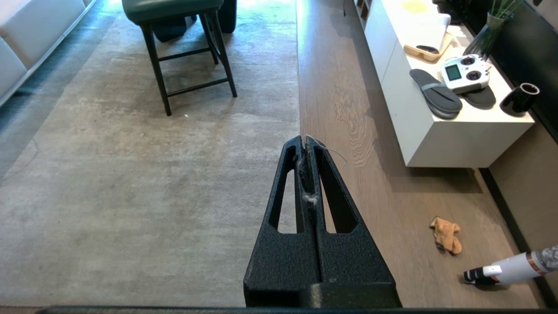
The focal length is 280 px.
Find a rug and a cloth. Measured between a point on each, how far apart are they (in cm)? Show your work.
Rug: pixel (153, 174), depth ≈ 138.4 cm
Cloth: pixel (446, 229), depth ≈ 115.2 cm
Offset across the image ≈ 132.5 cm
Depth offset = 138.4 − 115.2 = 23.2 cm
Straight-line distance = √(offset across the image² + depth offset²) = √(132.5² + 23.2²) = 134.5 cm
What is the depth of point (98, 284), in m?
1.085
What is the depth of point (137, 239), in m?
1.189
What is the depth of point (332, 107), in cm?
167.7
